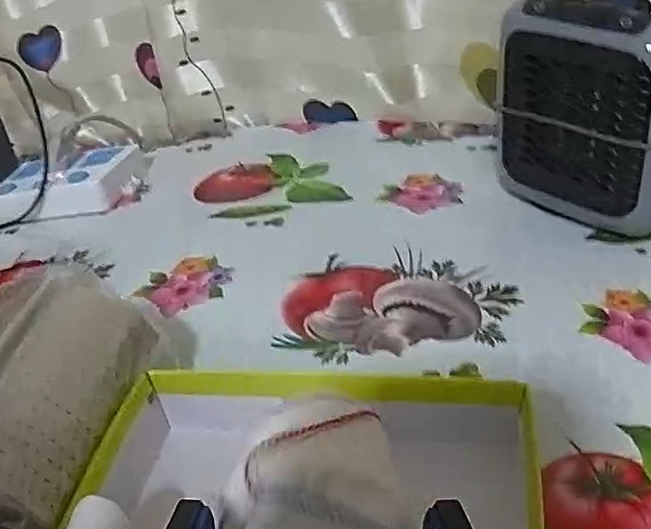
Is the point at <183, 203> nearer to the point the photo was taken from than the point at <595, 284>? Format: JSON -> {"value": false}
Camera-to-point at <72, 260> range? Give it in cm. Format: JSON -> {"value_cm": 38.9}
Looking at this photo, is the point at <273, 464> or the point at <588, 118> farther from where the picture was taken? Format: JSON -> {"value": "point at <588, 118>"}
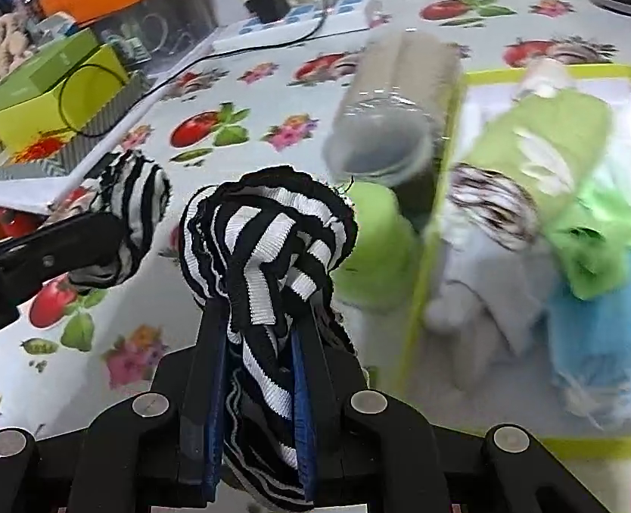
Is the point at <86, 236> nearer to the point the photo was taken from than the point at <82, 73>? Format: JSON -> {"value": true}
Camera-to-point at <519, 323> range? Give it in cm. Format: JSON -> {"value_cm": 19.7}
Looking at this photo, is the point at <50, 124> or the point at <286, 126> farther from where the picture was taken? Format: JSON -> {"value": "point at <50, 124>"}
